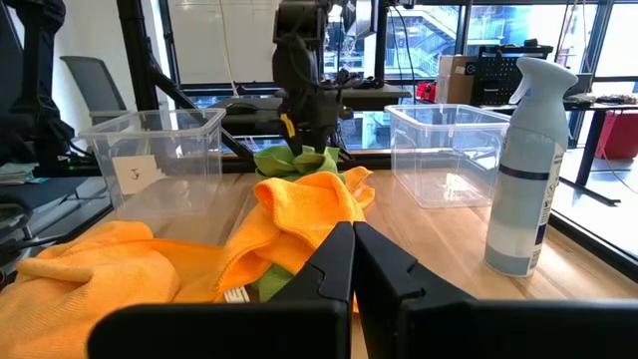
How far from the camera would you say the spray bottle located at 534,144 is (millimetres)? Roughly 330 mm
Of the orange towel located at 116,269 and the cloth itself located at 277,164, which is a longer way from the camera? The cloth itself
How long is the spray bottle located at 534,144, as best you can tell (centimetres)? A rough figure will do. Roughly 24 cm
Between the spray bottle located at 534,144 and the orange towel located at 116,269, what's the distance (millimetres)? Roughly 427 mm
